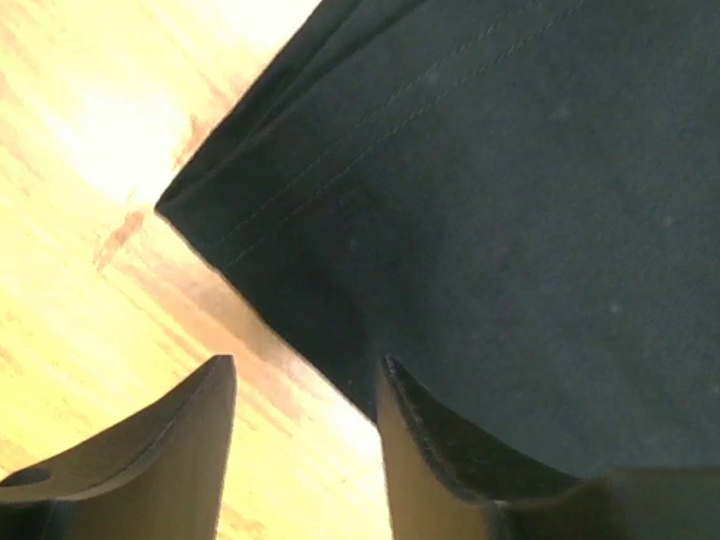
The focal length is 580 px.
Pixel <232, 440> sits 17.4cm from the camera.
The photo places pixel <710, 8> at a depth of 14.5cm.
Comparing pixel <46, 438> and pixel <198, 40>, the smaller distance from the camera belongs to pixel <198, 40>.
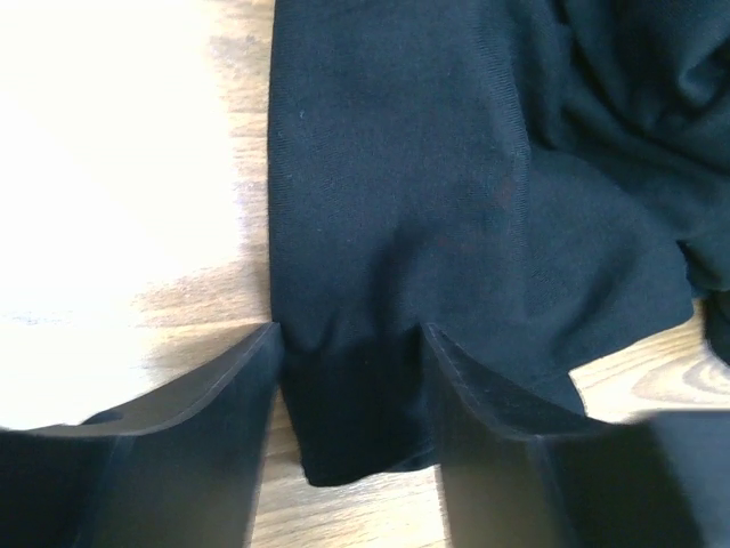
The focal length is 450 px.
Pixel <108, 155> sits 13.6cm from the camera.
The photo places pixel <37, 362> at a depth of 13.2cm.
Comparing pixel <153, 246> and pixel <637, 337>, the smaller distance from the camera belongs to pixel <153, 246>.
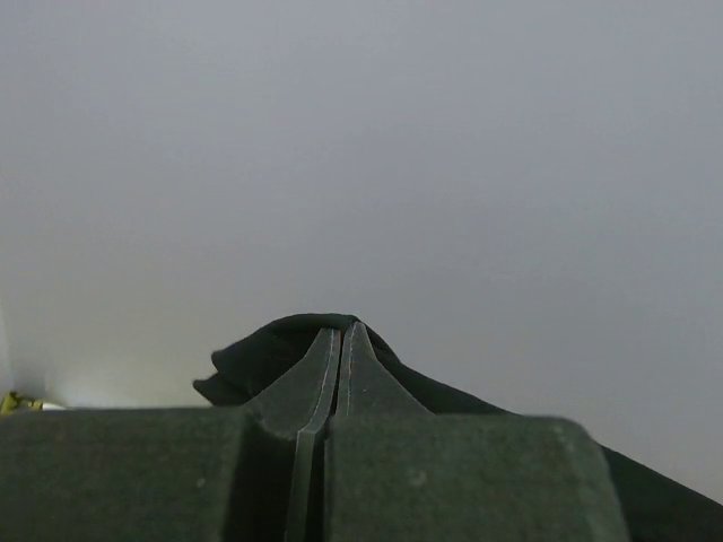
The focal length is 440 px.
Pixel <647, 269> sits 41.2cm from the camera.
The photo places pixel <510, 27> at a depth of 31.8cm.
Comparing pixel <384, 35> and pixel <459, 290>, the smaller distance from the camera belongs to pixel <384, 35>.
